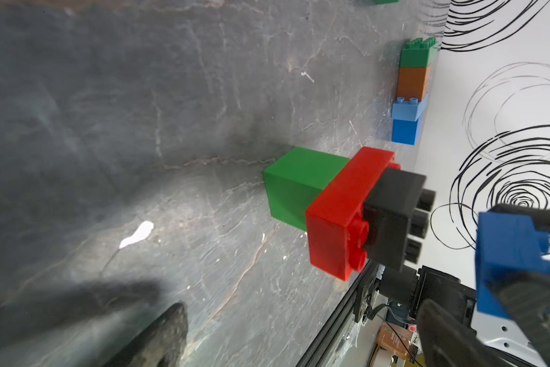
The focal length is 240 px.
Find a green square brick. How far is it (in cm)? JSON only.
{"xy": [302, 182], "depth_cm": 11.9}
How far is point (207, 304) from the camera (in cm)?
11.8
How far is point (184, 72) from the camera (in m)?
0.084
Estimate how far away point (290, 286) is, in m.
0.186
